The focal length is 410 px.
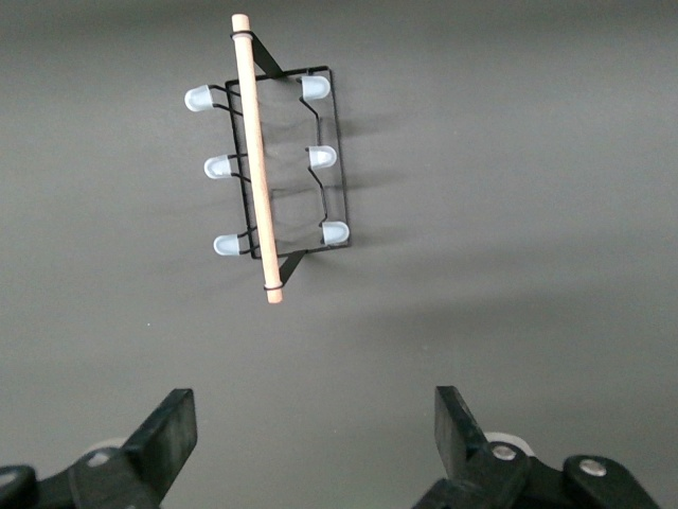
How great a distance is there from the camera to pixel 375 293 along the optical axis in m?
0.564

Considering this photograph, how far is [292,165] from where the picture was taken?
53.4 cm

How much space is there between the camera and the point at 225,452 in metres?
0.618

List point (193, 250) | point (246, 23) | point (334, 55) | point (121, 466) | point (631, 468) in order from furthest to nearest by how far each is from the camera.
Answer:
1. point (631, 468)
2. point (193, 250)
3. point (334, 55)
4. point (246, 23)
5. point (121, 466)

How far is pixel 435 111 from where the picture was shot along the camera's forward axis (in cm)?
51.6

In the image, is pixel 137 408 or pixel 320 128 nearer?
pixel 320 128

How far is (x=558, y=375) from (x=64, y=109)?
761 millimetres

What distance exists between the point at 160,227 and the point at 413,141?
35.5cm

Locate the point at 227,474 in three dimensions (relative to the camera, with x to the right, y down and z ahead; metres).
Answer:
(-0.177, 0.331, 0.626)

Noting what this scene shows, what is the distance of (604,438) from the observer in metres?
0.596

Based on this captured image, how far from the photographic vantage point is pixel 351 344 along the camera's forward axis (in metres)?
0.579

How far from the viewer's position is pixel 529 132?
51.8cm

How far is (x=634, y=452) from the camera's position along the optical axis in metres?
0.600

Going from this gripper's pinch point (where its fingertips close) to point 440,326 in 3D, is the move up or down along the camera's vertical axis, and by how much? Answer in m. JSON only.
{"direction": "down", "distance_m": 0.031}

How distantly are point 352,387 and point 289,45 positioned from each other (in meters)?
0.465

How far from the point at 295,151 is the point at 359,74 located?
0.124 meters

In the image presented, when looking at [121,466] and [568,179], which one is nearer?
[121,466]

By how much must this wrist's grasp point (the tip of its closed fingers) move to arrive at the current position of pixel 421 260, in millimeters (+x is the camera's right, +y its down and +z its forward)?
(116, -61, 389)

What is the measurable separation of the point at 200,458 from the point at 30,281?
0.356 meters

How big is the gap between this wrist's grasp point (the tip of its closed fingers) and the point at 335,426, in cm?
47.8

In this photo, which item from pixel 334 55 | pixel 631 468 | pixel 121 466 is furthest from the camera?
pixel 631 468

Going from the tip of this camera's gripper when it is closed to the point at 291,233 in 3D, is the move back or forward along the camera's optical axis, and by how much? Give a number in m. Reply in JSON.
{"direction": "forward", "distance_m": 0.387}

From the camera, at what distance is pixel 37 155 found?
1.771 ft

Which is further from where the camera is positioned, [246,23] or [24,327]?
[24,327]

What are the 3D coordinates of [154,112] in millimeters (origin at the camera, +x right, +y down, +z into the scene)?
(-242, -188, 525)

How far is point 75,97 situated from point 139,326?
12.38 inches

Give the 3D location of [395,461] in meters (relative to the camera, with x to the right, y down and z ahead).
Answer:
(0.080, 0.304, 0.613)
